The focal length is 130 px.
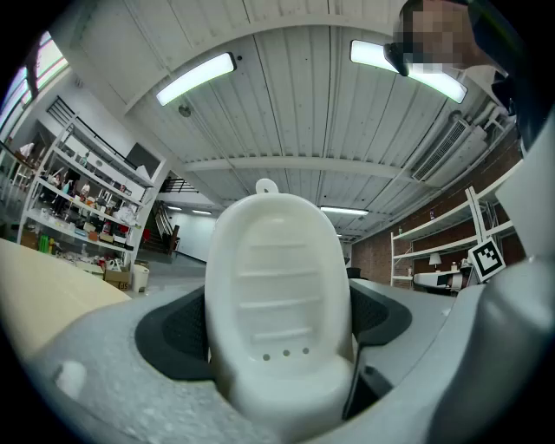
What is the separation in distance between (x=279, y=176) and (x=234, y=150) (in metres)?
1.073

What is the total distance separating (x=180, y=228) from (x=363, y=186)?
6.687 meters

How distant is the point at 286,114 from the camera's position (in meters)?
1.447

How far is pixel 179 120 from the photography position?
156.1 centimetres

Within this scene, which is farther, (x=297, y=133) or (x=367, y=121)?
(x=297, y=133)

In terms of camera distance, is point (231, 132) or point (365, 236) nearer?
point (231, 132)

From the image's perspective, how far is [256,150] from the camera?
215.1cm

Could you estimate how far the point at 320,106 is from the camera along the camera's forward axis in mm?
1245

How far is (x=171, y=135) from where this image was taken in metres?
1.857

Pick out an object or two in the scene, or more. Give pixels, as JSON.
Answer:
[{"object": "white soap dish", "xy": [278, 295]}]

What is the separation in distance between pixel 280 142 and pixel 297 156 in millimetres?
396

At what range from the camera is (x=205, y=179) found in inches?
130.41

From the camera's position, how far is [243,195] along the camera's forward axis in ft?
12.994

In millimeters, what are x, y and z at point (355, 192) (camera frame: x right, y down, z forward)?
(1809, -620, 2766)

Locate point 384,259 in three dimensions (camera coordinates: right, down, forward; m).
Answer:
(3.301, 1.285, 3.318)

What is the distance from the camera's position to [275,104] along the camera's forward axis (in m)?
1.323

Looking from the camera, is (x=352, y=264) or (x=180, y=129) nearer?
(x=180, y=129)

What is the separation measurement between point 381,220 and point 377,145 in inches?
119.24
